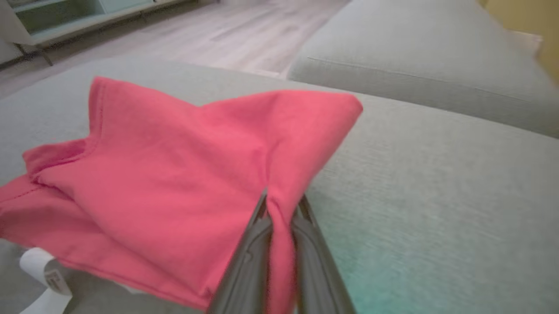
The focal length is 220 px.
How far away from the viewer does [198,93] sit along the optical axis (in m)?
0.274

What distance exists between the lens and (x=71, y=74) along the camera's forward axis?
0.350m

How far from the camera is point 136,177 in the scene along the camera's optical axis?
0.435 feet

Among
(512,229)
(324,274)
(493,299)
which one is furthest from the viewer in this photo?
(512,229)

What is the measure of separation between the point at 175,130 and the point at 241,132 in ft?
0.145

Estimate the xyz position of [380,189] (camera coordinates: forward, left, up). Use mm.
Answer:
(158, -74, -11)

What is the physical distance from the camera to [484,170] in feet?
0.573

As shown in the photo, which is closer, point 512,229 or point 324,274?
point 324,274

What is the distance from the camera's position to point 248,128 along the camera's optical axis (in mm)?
137

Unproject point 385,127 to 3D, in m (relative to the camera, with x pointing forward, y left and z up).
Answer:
(0.217, -0.106, 0.047)

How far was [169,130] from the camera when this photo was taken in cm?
14.3

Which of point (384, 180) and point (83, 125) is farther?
point (83, 125)

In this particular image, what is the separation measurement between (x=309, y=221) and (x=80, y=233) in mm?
128

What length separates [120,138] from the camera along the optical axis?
0.510ft

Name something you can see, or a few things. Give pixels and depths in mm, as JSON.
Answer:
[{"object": "red garment", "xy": [183, 175], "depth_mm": 130}]

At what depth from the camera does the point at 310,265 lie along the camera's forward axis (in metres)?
0.064

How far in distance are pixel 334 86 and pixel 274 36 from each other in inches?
56.44

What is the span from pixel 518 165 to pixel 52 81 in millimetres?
626
